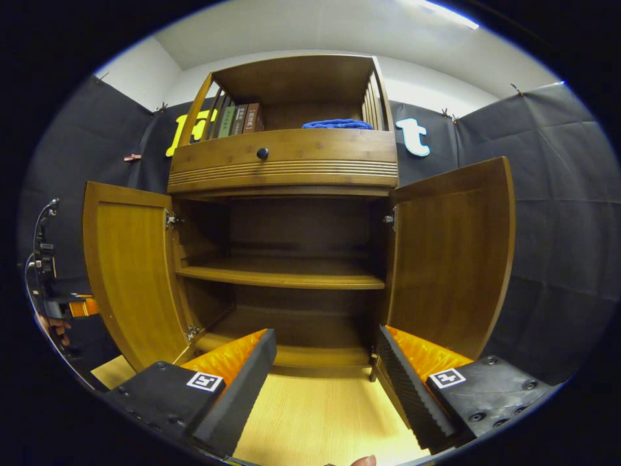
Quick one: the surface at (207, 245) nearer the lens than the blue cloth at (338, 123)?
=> No.
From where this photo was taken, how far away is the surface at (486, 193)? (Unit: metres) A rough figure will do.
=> 0.15 metres.
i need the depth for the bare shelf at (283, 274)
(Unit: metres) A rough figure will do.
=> 0.52 metres.
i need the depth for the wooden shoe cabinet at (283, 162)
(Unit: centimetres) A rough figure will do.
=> 41 centimetres.
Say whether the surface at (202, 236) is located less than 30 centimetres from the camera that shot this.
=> No.
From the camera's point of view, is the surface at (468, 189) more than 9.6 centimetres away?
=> Yes.
